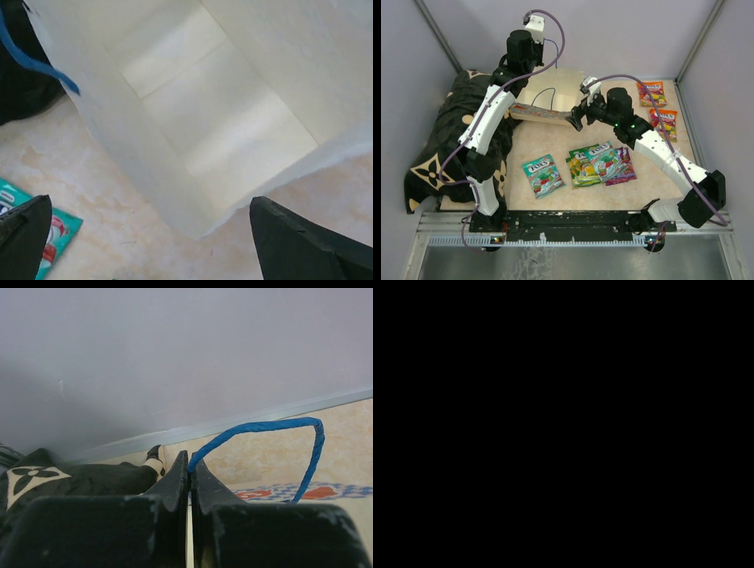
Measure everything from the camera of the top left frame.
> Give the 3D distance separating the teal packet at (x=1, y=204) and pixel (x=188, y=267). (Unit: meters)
Estimated: 0.251 m.
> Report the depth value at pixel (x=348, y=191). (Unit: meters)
0.466 m from the camera.
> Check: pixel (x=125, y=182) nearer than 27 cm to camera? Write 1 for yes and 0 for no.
0
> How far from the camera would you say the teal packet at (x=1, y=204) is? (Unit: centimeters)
Looks like 40.7 cm.
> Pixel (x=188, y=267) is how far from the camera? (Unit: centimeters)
Its depth is about 40.1 cm.
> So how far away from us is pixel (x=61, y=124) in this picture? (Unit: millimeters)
About 486 mm.
